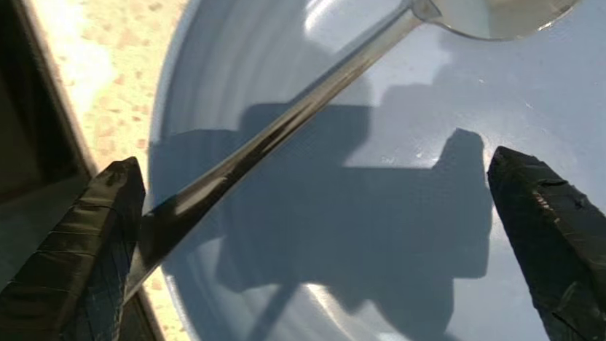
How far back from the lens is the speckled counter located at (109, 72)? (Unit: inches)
6.0
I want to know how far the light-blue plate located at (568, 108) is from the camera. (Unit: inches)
5.7
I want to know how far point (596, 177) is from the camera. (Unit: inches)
5.8
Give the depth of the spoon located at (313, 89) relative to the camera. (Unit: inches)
5.6
